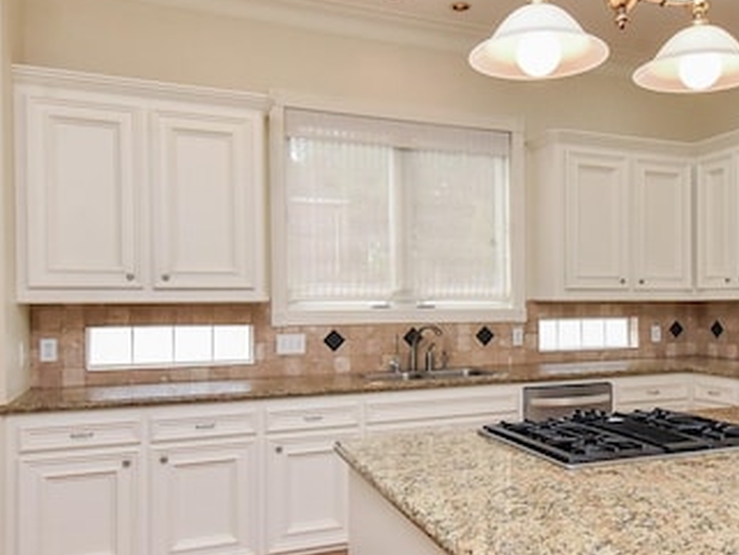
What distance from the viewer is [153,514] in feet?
11.1

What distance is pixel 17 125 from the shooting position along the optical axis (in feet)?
11.8

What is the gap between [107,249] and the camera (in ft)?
12.0

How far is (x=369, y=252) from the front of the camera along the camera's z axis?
14.2ft

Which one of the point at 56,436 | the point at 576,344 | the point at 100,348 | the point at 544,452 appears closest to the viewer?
the point at 544,452

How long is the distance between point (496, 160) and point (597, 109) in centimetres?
88

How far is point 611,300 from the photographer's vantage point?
4449 mm

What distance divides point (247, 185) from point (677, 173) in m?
2.66

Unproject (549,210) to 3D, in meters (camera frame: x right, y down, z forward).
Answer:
(1.11, -0.41, 4.41)

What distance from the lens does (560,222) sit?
434 cm

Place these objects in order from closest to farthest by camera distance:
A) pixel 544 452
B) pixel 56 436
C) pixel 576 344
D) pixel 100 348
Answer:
1. pixel 544 452
2. pixel 56 436
3. pixel 100 348
4. pixel 576 344

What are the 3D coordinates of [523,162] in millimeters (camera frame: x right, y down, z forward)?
(978, -719, 4561)

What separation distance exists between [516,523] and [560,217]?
340cm

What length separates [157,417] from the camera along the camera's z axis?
3.42m

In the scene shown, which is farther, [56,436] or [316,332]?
[316,332]

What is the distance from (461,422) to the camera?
12.5 ft

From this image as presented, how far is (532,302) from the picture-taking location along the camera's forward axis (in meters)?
4.61

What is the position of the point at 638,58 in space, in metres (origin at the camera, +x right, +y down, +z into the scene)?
(1.80, -1.46, 4.76)

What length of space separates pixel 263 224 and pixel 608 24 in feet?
7.55

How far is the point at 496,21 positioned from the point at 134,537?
11.1 feet

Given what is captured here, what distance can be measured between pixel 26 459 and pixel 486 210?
107 inches

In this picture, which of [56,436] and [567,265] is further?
[567,265]
